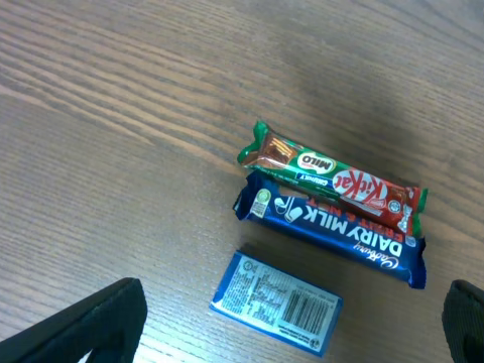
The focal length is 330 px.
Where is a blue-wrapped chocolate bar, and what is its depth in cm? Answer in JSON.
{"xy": [270, 205], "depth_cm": 22.6}
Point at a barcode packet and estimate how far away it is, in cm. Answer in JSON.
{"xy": [267, 298], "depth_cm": 20.3}
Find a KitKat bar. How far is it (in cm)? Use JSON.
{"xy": [388, 202], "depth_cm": 23.3}
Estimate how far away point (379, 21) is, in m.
0.306
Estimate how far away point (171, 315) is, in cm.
21.3
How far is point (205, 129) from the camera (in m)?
0.252
